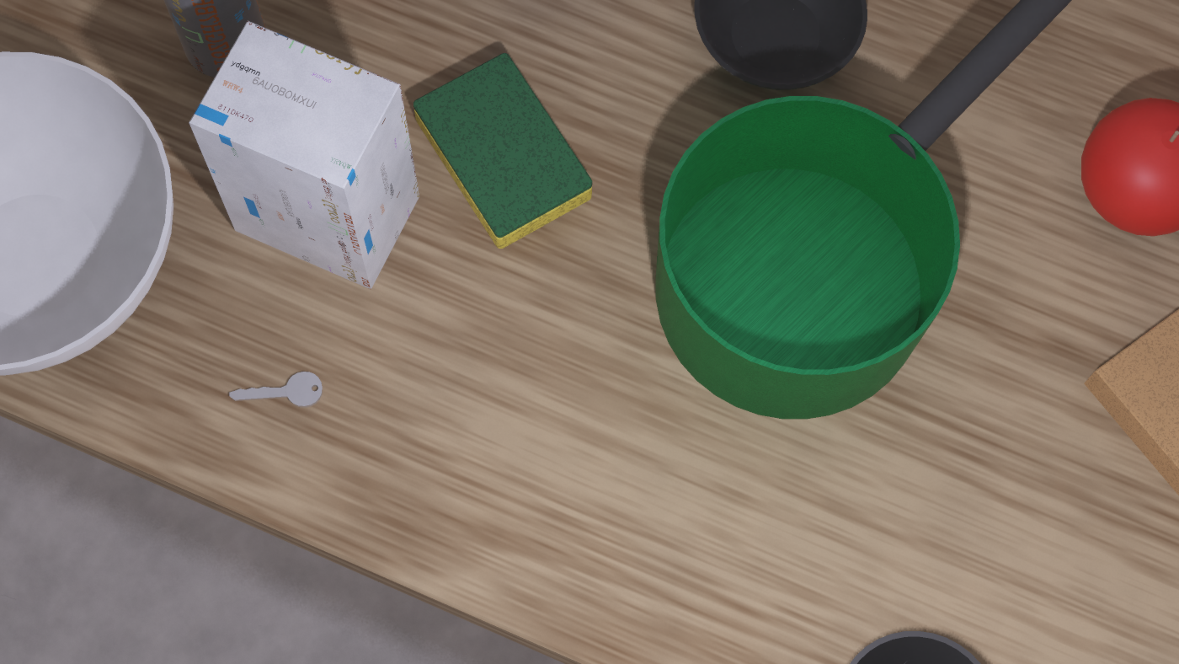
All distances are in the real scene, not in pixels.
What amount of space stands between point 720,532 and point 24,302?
441 mm

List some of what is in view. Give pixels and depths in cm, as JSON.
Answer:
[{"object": "box", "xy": [308, 153], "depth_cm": 99.7}, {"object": "pot", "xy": [818, 239], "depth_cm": 114.9}]

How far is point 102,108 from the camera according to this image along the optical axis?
43.96 inches

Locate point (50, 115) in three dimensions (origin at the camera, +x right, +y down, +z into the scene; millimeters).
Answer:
(-328, -131, 1134)

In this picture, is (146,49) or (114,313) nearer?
(114,313)

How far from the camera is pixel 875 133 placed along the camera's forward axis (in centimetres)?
109.0

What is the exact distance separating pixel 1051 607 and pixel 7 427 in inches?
52.81

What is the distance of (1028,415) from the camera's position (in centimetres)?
111.8

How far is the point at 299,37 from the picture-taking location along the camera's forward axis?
119.2 cm

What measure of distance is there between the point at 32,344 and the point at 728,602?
0.439 metres

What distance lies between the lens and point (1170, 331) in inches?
43.66

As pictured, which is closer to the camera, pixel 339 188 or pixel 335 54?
pixel 339 188

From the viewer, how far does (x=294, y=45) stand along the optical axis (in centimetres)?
101.8

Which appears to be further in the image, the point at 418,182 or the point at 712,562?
the point at 418,182

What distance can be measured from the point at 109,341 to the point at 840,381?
43.8 cm

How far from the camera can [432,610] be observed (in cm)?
200.4

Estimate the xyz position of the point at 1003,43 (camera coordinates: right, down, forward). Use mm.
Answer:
(239, -167, 1077)

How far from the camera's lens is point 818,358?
1.123 meters
